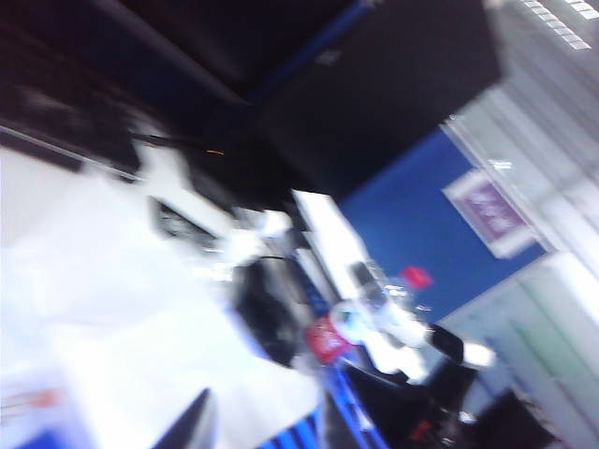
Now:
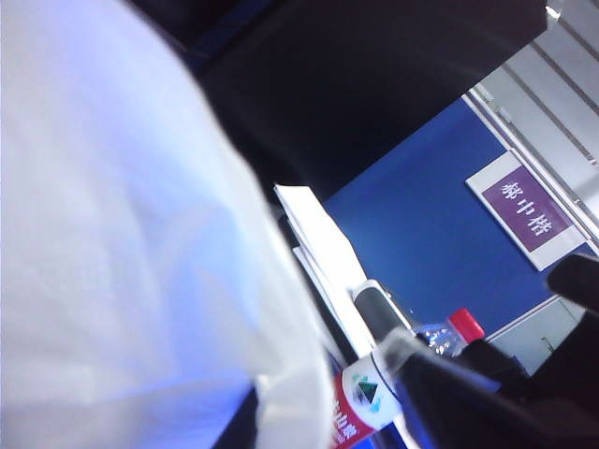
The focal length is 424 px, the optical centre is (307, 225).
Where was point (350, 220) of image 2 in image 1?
[355, 221]
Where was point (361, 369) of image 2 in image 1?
[343, 305]
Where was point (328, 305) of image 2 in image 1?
[325, 271]
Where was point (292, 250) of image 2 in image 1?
[300, 233]
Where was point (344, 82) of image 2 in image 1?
[343, 120]
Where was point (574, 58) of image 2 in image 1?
[533, 97]
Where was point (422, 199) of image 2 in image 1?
[410, 205]
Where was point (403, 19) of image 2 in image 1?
[381, 79]
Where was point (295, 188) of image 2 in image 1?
[310, 193]
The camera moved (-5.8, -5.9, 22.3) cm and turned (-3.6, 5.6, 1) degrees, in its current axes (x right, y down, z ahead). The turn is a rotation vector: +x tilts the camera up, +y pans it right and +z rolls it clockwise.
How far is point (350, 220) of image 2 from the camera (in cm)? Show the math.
In image 1: (355, 221)
Lens distortion: small
With the camera's turn undone = (355, 221) rotated by (3.6, -5.6, -1) degrees = (313, 194)
Shift in x = 313 - 350 = -37 px
Pixels from centre = 313 - 307 = 6 px
Depth = (focal length × move right - pixels from centre × move ahead) / shift = (424 × (-5.8) - 6 × 22.3) / (-37) = (-2459.2 - 133.8) / (-37) = -2593 / (-37) = 70.1 cm
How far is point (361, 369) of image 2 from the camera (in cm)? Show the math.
In image 1: (343, 305)
Lens distortion: small
With the camera's turn undone = (343, 305) rotated by (3.6, -5.6, -1) degrees = (302, 277)
Shift in y = 277 - 369 = -92 px
Pixels from centre = 277 - 225 = 52 px
Depth = (focal length × move down - pixels from centre × move ahead) / shift = (424 × (-5.9) - 52 × 22.3) / (-92) = (-2501.6 - 1159.6) / (-92) = -3661.2 / (-92) = 39.8 cm
